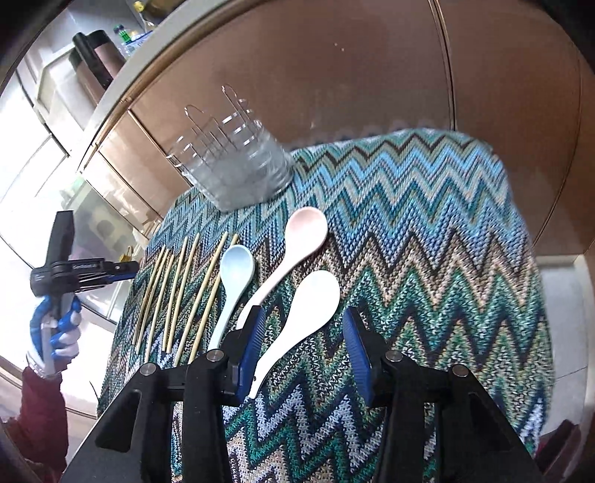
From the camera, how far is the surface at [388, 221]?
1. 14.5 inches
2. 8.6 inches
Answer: 2
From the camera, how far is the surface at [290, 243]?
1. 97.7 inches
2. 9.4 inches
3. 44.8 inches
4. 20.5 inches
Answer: 2
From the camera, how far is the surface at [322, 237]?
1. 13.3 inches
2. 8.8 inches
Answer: 2
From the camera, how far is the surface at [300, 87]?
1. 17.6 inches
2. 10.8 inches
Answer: 2
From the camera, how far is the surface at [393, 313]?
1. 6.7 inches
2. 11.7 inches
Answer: 1
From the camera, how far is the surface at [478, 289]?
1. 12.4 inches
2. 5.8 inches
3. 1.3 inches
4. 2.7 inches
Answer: 2
